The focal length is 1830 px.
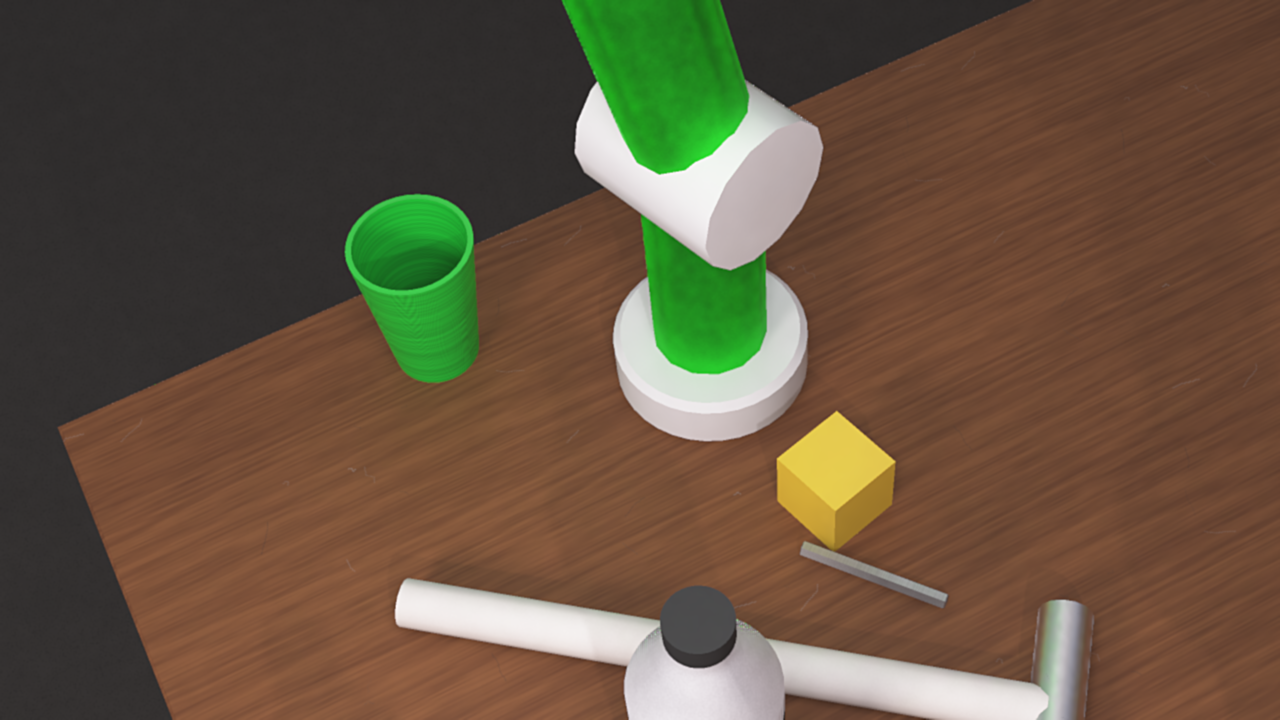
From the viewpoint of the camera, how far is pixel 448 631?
3.044 ft

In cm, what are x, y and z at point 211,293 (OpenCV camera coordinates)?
(-48.5, -7.5, 207.4)

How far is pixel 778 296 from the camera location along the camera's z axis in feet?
3.313

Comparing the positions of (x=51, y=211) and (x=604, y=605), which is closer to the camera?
(x=604, y=605)

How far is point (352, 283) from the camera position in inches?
81.41

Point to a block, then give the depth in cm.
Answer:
[835,481], 93.0 cm

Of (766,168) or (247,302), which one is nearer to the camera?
(766,168)

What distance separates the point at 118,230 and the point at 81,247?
0.151 feet

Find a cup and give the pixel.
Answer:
(417, 259)

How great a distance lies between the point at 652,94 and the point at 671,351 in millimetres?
222

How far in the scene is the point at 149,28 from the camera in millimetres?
2330

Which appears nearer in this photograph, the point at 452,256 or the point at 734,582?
the point at 734,582

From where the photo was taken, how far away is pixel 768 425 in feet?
3.291

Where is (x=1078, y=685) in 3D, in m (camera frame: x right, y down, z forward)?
(0.210, 0.156, 0.877)

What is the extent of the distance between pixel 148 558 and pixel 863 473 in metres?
0.383

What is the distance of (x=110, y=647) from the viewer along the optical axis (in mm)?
1822

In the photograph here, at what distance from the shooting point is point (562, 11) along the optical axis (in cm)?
229.6

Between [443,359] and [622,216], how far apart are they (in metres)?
0.154

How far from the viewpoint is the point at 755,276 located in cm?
93.4
